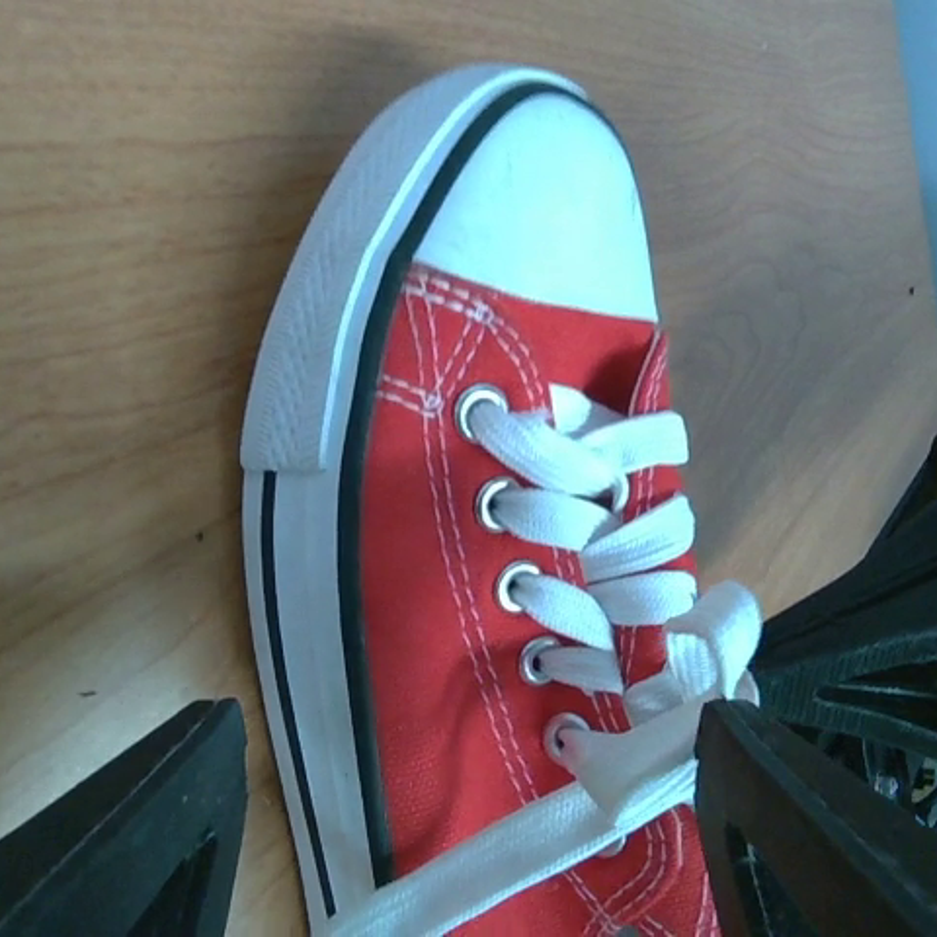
Q1. How far the fingers are from the white sole near (303,389)? I need it in meters.
A1. 0.060

Q2. Could you tell me how far to the left or right the shoe near (494,658) is from the fingers? I need it in meters.
A2. right: 0.004

Q3. Determine the displacement, expressed in the gripper frame, that brings the fingertips to the white rubber toe cap near (537,223). I need it in meters.
A3. right: 0.011, up: 0.055, forward: 0.066

Q4. From the fingertips, how far forward (along the gripper axis) is the shoe near (494,658)? I need it in meters.
A4. 0.038

